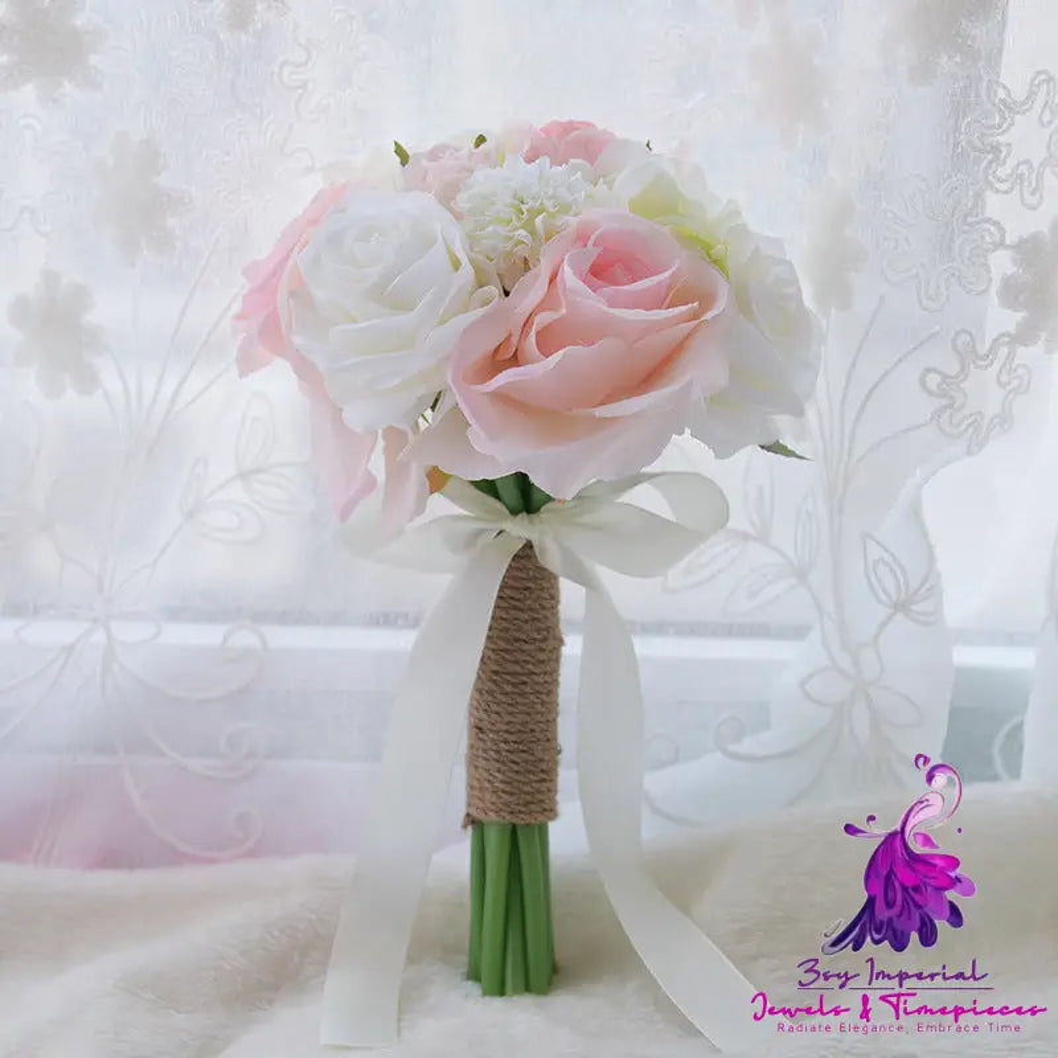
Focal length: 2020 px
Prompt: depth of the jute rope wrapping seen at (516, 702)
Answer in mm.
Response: 641

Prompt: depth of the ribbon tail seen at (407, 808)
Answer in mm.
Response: 640

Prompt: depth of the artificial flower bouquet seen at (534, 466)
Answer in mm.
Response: 544

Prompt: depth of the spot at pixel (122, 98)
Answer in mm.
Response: 695

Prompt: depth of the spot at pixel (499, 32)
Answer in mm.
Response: 699

